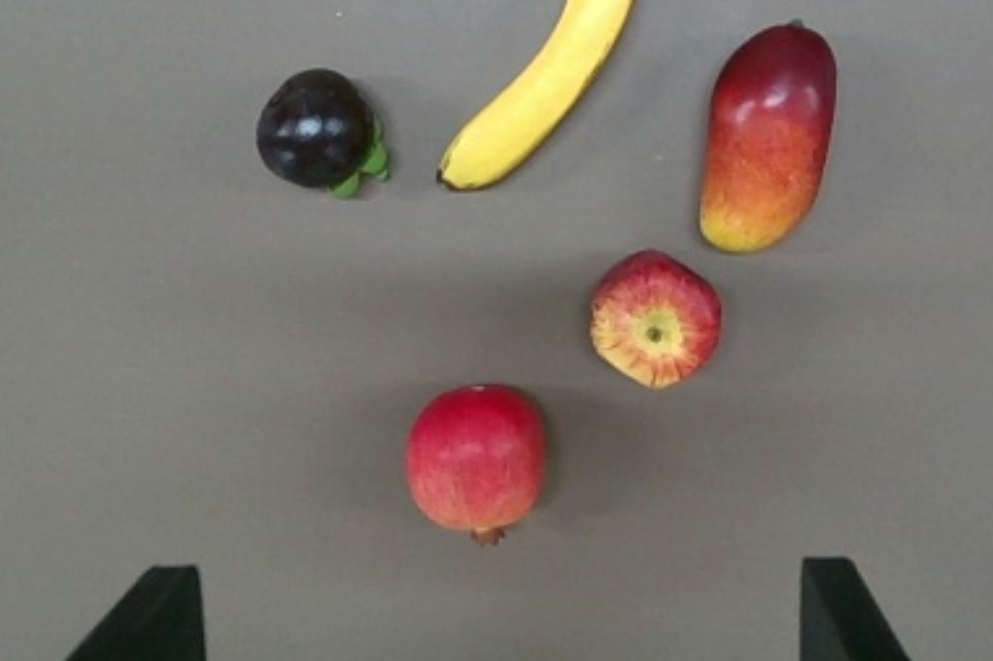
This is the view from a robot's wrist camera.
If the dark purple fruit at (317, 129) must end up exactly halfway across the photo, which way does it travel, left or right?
right
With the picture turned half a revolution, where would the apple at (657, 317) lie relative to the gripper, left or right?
left
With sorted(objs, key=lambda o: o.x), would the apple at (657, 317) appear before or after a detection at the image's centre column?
after
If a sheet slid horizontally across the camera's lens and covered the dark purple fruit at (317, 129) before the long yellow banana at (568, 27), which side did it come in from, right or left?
left
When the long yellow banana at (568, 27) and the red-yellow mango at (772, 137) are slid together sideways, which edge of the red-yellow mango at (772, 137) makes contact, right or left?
left
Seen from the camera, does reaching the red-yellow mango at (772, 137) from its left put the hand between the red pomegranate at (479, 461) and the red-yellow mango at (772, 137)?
yes
